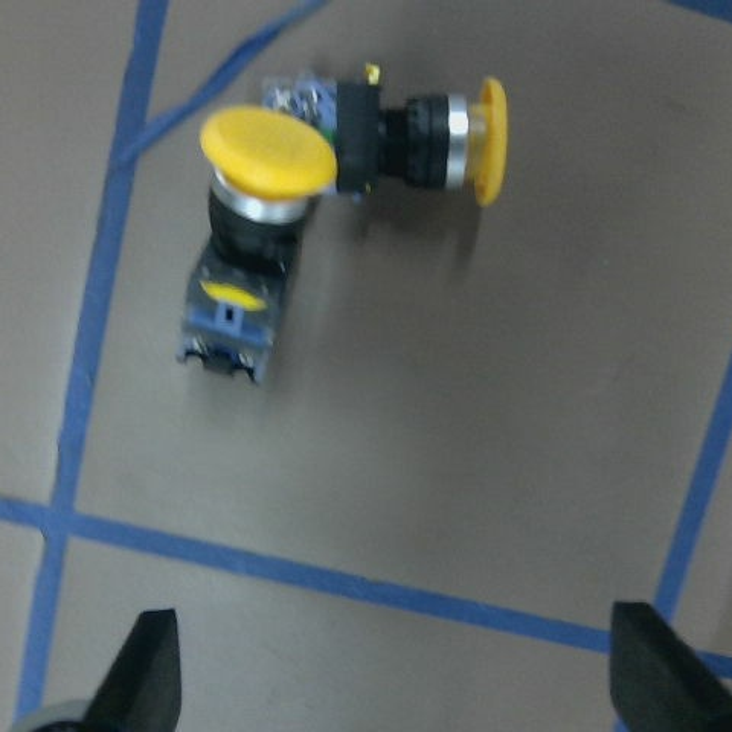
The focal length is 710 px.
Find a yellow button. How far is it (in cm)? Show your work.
Pixel: (266, 153)
Endpoints: (199, 134), (335, 174)
Size in the image = √((335 − 199)² + (174 − 134)²) = 142 px
Physical size ≈ 4.3 cm
Distance from the camera = focal length × physical size / size in the image = 710 × 4.3 / 142 = 21.5 cm
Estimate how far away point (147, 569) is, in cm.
27.6
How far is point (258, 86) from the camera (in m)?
0.243
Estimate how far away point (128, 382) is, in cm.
26.0
